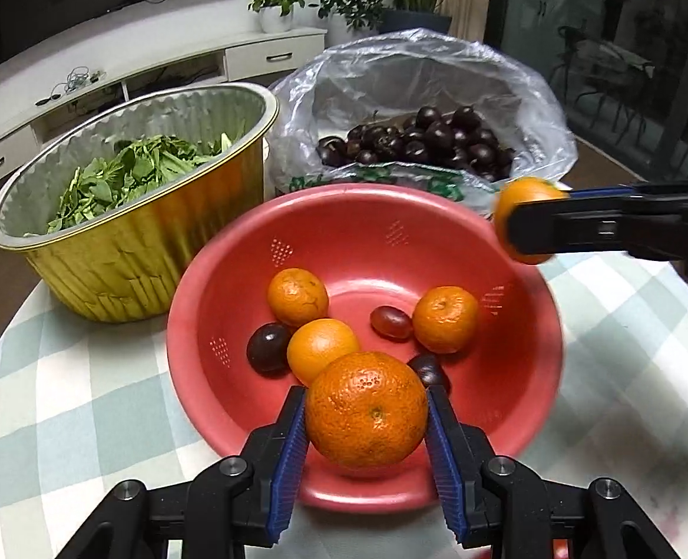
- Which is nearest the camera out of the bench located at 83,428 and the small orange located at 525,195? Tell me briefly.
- The small orange is in front.
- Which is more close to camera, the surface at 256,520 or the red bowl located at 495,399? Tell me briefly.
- It's the surface at 256,520.
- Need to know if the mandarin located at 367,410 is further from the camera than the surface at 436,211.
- No
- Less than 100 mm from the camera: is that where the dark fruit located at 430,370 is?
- No
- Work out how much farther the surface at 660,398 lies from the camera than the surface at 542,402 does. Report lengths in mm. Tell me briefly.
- Estimated 50 mm.
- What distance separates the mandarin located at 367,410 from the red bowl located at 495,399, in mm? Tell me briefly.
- Close to 91 mm.
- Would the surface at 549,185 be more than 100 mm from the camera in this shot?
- Yes
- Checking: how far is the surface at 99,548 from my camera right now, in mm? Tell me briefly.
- Somewhere near 45 mm.
